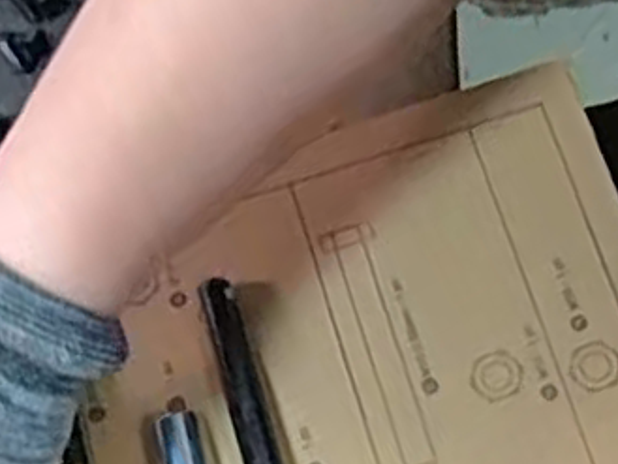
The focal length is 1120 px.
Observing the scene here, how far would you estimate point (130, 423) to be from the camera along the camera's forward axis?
389 millimetres

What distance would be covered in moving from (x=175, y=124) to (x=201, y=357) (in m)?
0.110

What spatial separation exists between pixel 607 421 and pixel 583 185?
0.087 metres

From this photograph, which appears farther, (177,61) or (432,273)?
(432,273)

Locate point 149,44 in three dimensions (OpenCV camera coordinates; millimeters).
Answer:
(-41, -49, 312)

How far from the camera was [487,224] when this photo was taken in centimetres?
39.8

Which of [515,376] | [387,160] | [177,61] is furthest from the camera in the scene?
[387,160]

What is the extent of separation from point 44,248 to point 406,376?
0.440 ft

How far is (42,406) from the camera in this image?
310 mm

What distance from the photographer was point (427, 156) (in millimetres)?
411

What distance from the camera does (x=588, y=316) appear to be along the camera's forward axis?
1.239 feet

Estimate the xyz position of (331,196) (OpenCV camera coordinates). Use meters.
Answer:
(0.008, -0.013, 0.410)

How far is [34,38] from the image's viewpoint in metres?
0.478

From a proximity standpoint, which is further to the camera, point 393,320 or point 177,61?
point 393,320

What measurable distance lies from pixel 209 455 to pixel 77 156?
0.120m

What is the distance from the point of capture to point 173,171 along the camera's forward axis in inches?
12.42

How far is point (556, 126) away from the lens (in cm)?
40.5

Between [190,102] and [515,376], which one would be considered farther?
[515,376]

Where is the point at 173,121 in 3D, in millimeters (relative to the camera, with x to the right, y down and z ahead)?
(-36, -29, 314)

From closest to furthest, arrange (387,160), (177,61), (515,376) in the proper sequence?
(177,61) < (515,376) < (387,160)

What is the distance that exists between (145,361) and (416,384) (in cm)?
9.3

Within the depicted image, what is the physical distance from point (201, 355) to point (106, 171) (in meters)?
0.106

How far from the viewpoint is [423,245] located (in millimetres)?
399
